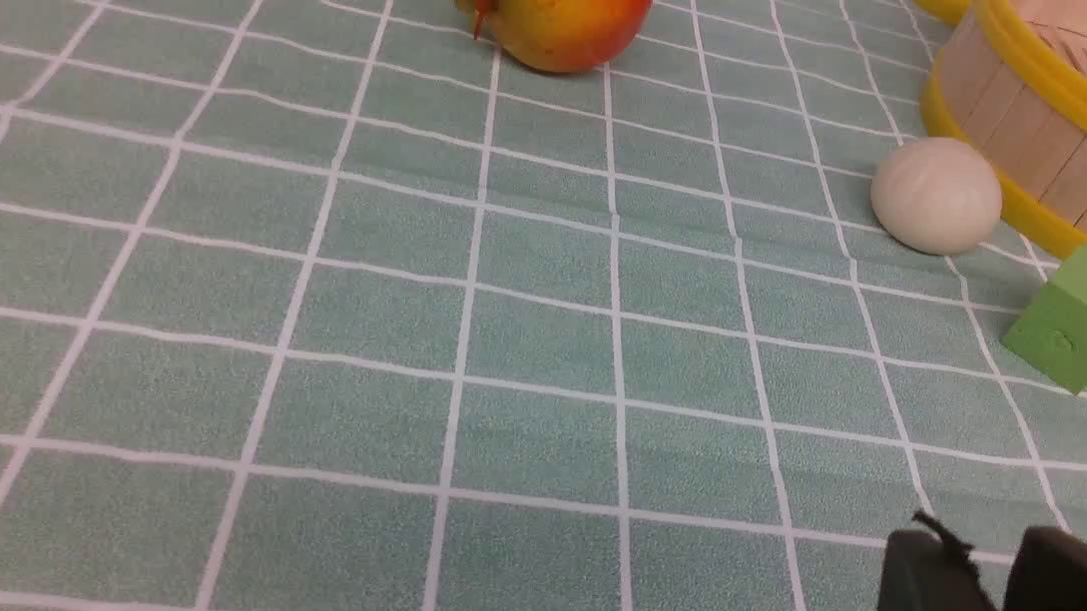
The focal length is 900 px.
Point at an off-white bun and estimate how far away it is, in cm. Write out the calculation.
Location: (935, 195)
Endpoints: (893, 152), (982, 241)
Size in pixels = √((982 - 893)² + (241 - 152)²) = 126 px
Physical size ≈ 5.1 cm
Distance = focal length × physical size / size in pixels = 900 × 5.1 / 126 = 36.4 cm
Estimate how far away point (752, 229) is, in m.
0.346
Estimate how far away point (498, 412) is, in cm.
25.2
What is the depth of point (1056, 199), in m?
0.388
